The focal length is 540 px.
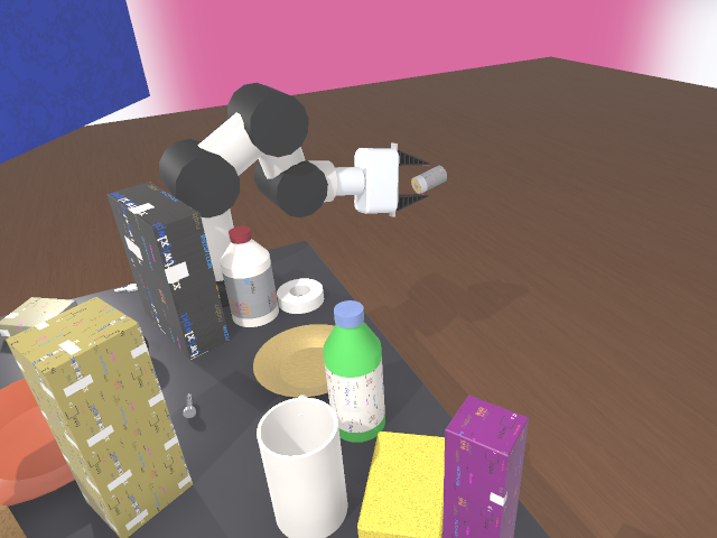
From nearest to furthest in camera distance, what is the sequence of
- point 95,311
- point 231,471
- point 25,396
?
point 95,311
point 231,471
point 25,396

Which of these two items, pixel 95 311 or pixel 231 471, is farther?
pixel 231 471

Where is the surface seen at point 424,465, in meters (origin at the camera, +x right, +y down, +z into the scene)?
(0.064, 0.190, 0.523)

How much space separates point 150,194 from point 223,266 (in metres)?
0.134

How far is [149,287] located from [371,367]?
378 mm

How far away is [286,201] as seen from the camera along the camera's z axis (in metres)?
0.864

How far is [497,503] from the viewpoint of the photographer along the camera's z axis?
36.2cm

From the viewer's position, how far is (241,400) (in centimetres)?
66.8

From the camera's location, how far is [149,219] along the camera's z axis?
0.666 meters

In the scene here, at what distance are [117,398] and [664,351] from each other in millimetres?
1696

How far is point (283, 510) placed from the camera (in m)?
0.485

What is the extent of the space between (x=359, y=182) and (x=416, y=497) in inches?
22.50

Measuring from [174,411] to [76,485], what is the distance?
0.123m

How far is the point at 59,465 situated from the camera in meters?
0.596

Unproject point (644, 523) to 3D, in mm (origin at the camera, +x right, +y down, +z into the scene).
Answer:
(643, 572, 1191)

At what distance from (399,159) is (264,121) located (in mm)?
290

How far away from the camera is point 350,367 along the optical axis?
543 millimetres

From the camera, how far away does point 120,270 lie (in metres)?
2.379

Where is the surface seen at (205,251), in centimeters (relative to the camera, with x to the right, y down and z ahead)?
(-19.4, -2.2, 69.8)

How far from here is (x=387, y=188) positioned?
955 millimetres

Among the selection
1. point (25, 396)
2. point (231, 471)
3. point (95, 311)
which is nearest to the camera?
point (95, 311)

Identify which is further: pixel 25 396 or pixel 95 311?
pixel 25 396
